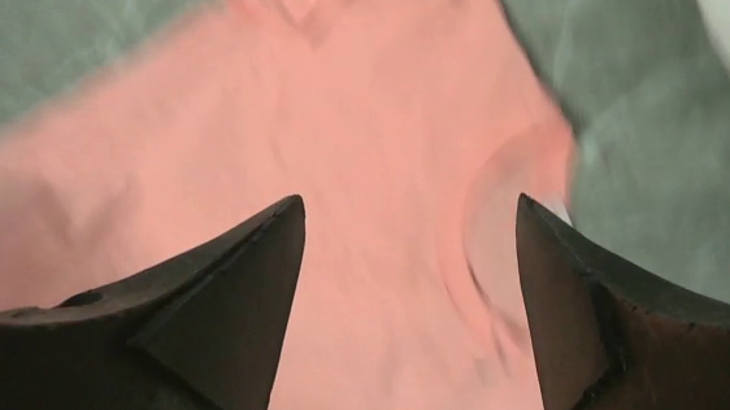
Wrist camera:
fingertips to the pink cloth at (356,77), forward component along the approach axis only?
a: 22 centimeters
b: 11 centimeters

a

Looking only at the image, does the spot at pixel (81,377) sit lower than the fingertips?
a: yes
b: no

a

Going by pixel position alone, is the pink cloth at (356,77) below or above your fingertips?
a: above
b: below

a

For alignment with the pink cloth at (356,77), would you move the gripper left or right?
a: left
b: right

a

